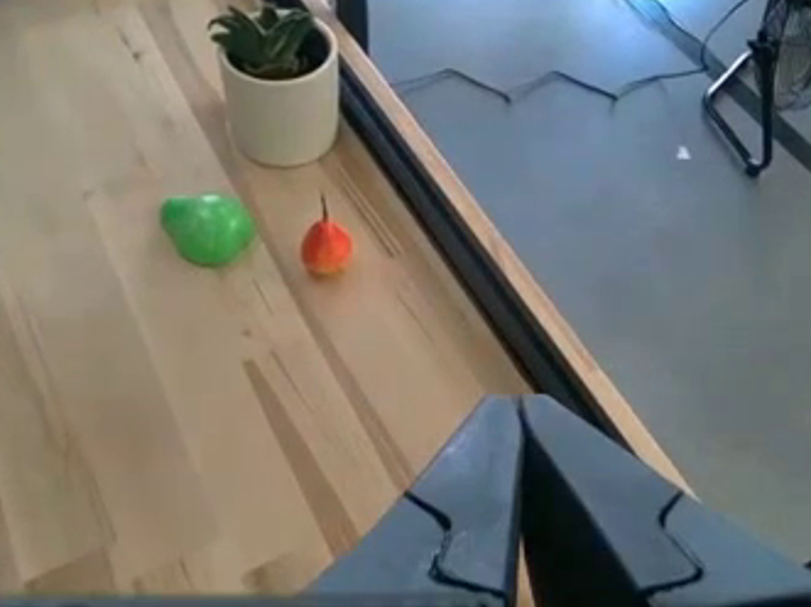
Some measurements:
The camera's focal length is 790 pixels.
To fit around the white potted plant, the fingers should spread 0.072 meters.
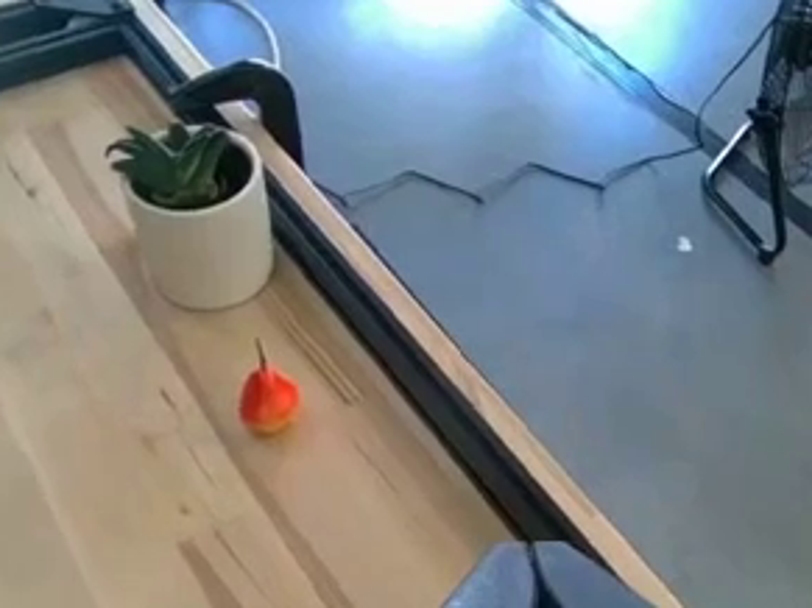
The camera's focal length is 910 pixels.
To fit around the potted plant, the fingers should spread 0.070 meters.
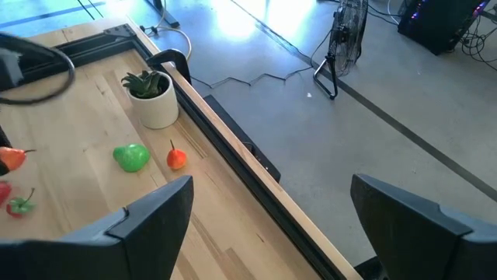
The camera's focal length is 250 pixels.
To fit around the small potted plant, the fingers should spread 0.074 meters.
